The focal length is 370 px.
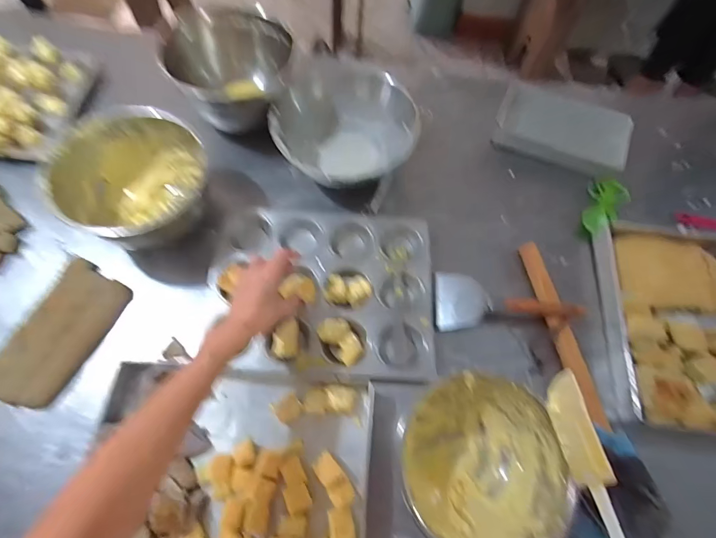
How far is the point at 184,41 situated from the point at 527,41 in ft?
5.70

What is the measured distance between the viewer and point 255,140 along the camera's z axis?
0.68 metres

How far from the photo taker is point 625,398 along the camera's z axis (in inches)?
20.47

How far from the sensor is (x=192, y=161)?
2.019 feet

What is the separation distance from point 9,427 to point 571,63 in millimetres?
2474

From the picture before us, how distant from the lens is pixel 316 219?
640 mm

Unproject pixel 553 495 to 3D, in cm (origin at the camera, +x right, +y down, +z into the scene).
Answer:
(21.9, 25.3, 40.9)

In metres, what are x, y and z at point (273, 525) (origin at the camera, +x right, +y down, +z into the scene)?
(-0.099, 0.302, 0.431)

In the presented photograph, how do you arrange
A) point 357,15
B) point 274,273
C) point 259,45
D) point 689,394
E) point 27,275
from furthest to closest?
1. point 357,15
2. point 259,45
3. point 27,275
4. point 689,394
5. point 274,273

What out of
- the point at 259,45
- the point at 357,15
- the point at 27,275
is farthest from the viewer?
the point at 357,15

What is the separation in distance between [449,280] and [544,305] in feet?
0.49

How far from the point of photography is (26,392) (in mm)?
480

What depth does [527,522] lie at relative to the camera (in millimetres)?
407

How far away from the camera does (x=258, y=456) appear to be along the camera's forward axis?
46.2 centimetres

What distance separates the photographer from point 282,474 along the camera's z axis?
46.0cm

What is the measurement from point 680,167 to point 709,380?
39.9cm

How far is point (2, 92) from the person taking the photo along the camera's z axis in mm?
654

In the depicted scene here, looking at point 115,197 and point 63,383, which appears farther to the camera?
point 115,197

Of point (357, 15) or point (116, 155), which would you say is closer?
point (116, 155)

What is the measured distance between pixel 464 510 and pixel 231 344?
35.0 centimetres

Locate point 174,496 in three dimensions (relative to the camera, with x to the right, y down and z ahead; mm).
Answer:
(-214, 265, 426)

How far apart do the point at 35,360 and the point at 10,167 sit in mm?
374

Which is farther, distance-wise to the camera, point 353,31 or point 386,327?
point 353,31
